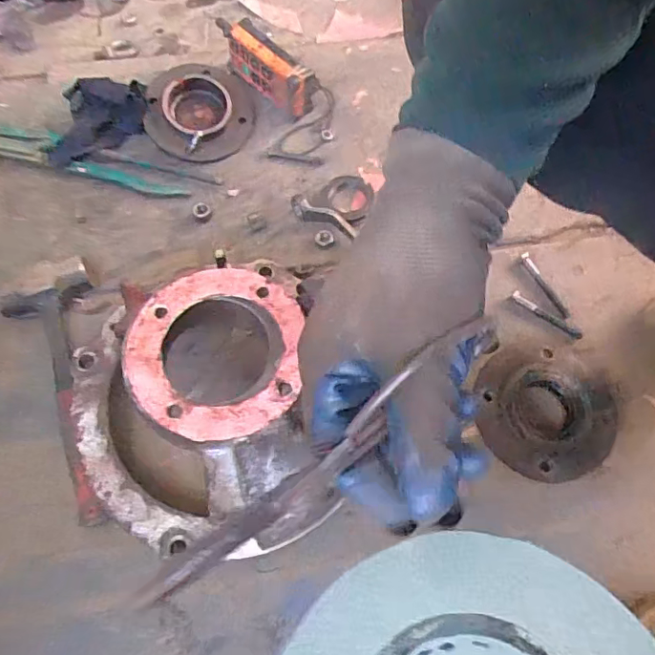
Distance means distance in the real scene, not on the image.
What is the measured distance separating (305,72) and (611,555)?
0.707m

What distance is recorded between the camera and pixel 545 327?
0.647 metres

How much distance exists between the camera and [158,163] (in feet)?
2.492

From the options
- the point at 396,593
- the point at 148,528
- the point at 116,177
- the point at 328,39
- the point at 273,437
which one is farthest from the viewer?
the point at 328,39

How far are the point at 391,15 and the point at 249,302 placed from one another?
0.685m

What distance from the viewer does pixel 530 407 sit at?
0.591 metres

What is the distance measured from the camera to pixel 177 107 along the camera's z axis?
2.568ft

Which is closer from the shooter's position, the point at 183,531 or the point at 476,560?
the point at 476,560

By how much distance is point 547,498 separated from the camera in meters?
0.562

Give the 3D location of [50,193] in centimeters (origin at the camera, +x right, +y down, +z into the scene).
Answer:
(-39.4, -19.0, 75.7)

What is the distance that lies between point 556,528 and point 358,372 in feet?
1.397

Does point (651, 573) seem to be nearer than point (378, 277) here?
No

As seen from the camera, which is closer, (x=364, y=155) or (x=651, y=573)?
(x=651, y=573)

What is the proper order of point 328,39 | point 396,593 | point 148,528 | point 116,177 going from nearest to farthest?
point 396,593
point 148,528
point 116,177
point 328,39

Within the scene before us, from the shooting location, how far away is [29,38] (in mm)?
919

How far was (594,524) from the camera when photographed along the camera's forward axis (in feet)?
1.819

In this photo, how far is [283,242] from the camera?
0.716 metres

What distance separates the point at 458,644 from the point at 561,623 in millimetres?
40

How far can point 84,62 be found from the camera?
898 mm

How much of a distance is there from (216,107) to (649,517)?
75.5 cm

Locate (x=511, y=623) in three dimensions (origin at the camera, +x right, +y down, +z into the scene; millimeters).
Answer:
(71, 114, 205)

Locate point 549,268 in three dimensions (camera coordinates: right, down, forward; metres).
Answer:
(0.285, -0.075, 0.685)

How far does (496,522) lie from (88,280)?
1.808 feet
